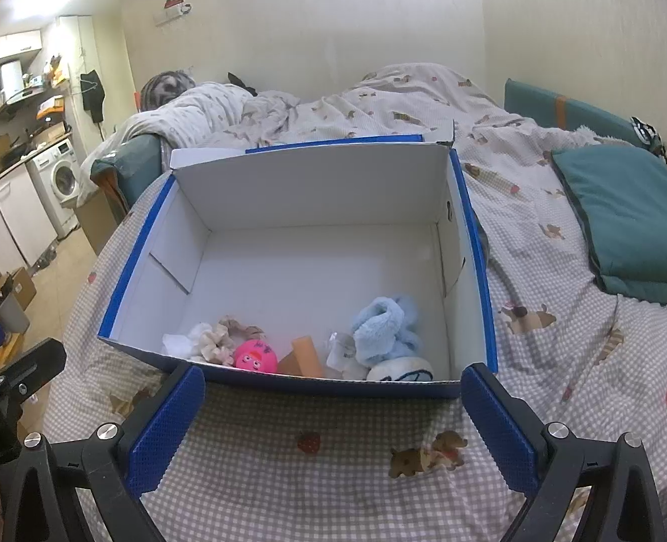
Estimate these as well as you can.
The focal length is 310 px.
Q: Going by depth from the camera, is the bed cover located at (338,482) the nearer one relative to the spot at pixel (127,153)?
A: yes
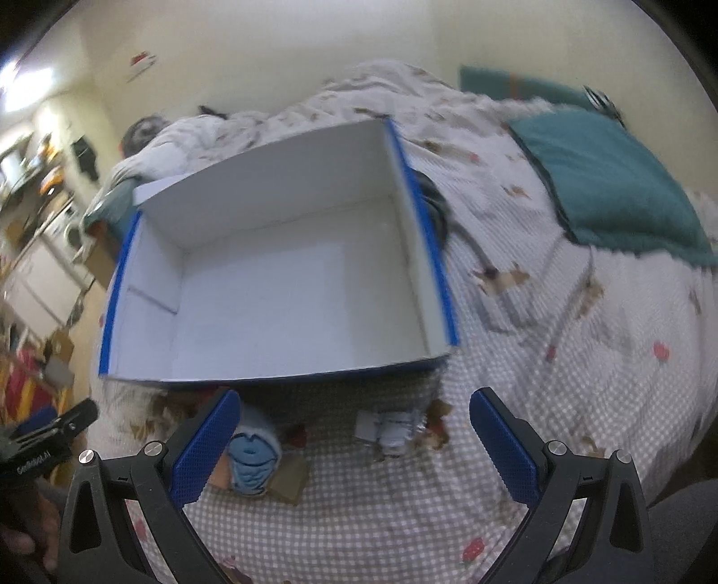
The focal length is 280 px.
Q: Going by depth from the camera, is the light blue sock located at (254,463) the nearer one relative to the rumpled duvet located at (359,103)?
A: yes
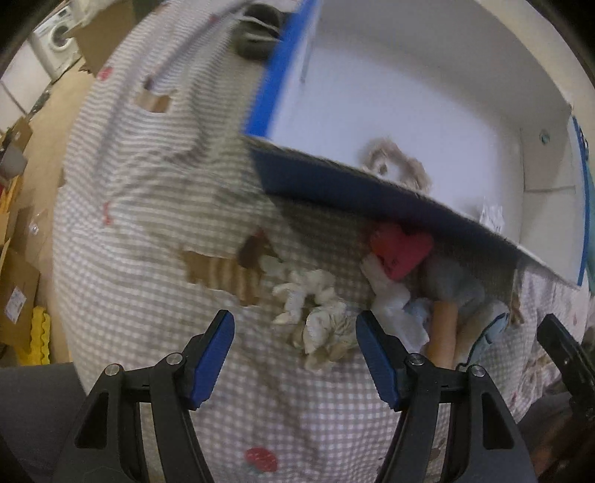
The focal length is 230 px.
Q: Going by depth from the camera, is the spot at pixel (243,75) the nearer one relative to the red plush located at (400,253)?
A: no
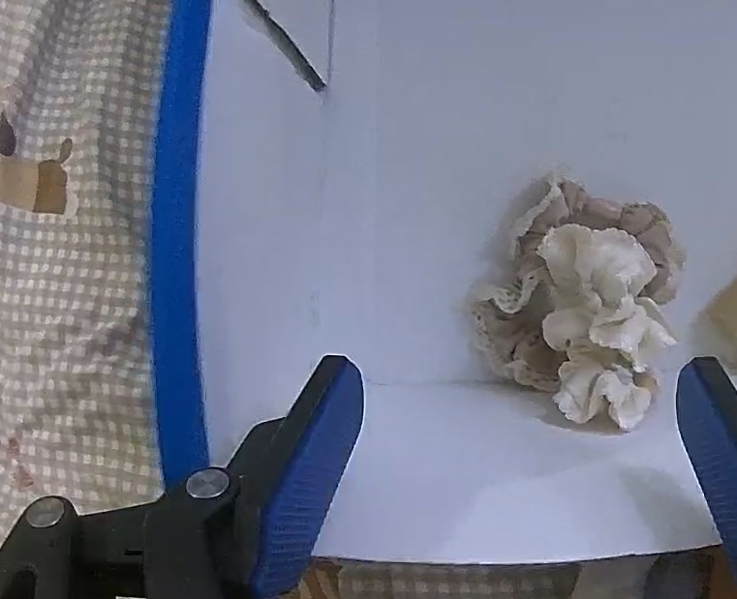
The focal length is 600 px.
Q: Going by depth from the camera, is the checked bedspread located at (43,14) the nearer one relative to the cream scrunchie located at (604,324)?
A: no
